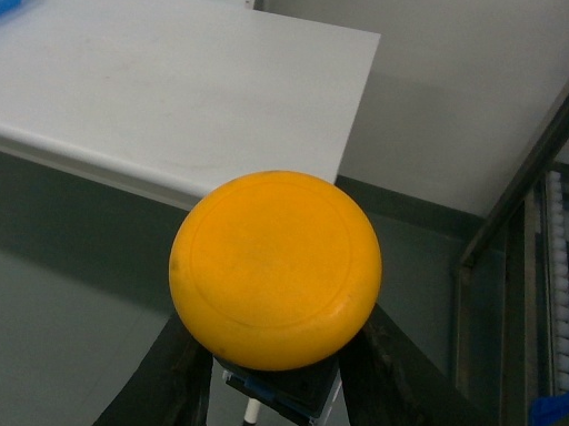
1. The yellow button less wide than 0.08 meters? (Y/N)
Y
